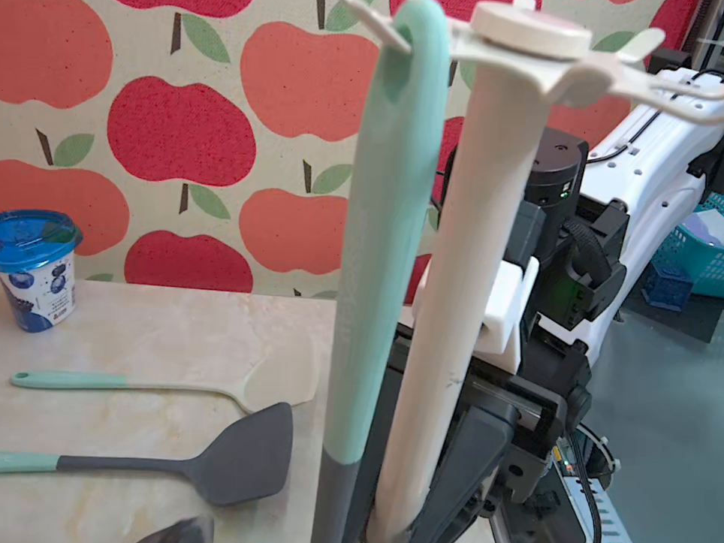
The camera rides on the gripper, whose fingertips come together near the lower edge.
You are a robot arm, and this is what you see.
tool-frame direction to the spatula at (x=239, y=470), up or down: down
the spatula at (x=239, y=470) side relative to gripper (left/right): left
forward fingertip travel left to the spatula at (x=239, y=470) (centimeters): 25.6
